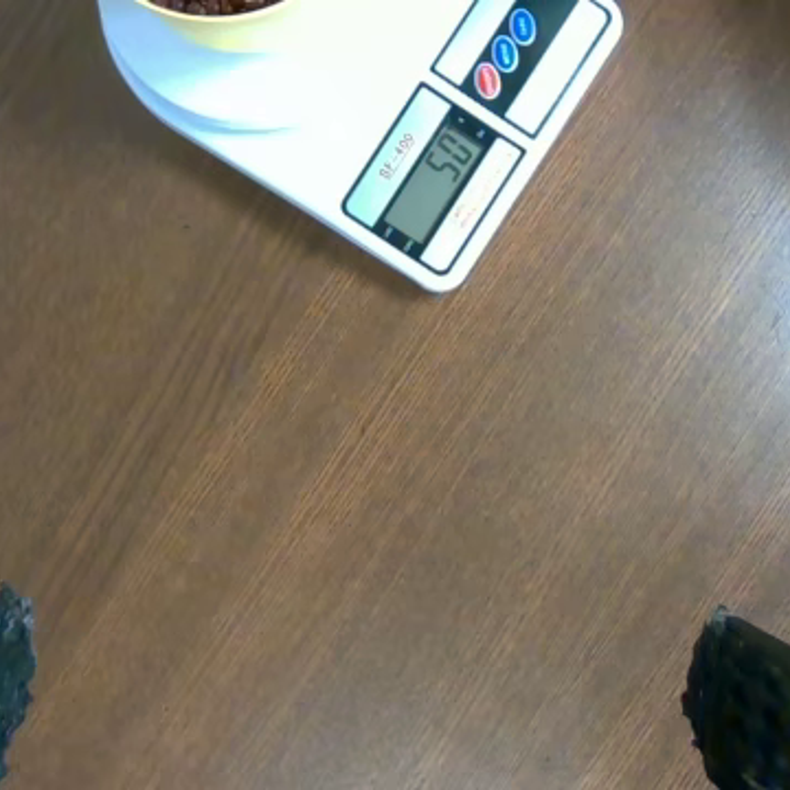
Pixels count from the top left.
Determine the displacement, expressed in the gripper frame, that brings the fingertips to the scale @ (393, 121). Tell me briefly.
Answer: Approximately 1.0 centimeters right, 4.3 centimeters up and 26.1 centimeters forward.
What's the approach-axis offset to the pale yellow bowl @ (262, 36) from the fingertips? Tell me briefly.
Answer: 22.8 centimeters ahead.
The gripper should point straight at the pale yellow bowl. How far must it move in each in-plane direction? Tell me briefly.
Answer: Just 4.1 centimeters left and 7.6 centimeters up.
